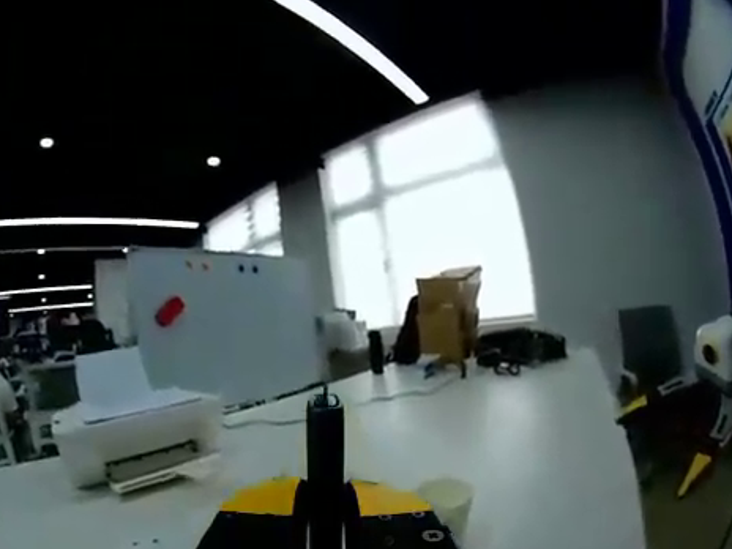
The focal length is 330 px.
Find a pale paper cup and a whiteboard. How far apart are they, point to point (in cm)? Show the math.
Pale paper cup: pixel (447, 502), depth ≈ 32.6 cm
Whiteboard: pixel (226, 322), depth ≈ 124.0 cm
Gap in the image plane ≈ 54.3 cm
Depth gap = 124.0 - 32.6 = 91.4 cm
Distance = sqrt(gap in the image plane^2 + depth gap^2) = sqrt(54.3^2 + 91.4^2) = 106.3 cm
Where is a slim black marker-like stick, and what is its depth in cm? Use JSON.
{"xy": [324, 499], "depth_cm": 9.8}
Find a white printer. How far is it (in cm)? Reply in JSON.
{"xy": [134, 436], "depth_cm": 63.2}
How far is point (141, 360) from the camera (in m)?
0.938
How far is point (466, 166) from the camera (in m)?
2.127
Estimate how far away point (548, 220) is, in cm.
175.4
